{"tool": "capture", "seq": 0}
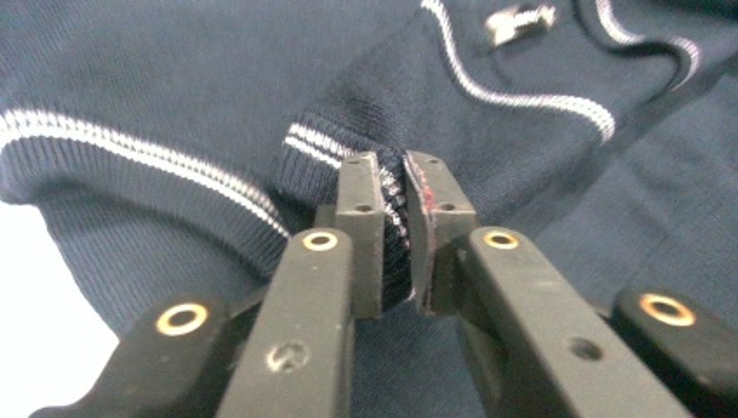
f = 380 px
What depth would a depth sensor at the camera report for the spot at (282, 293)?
6.4 centimeters
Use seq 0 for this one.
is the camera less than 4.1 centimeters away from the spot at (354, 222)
nope
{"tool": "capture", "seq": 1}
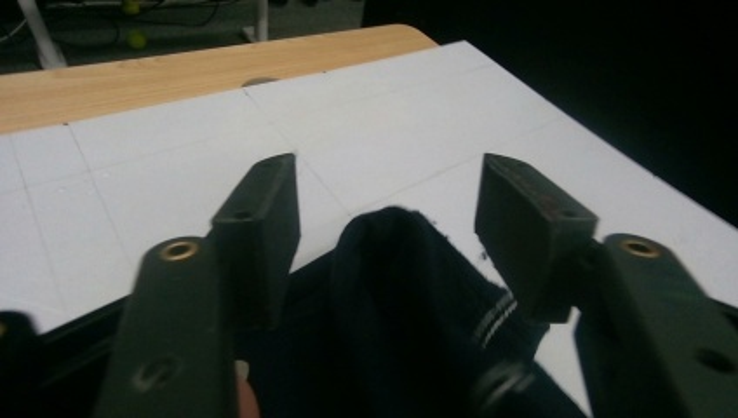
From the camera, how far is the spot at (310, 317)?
18.6 centimeters
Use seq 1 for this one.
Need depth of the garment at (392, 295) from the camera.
19.5 centimeters
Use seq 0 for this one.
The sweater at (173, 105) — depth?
14.7 centimeters
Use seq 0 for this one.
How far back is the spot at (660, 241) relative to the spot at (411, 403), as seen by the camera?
4.8 centimeters
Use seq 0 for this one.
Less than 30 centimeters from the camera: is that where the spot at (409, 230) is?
yep
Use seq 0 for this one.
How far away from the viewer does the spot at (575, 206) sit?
16.2 centimeters
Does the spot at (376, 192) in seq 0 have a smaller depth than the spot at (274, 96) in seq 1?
yep
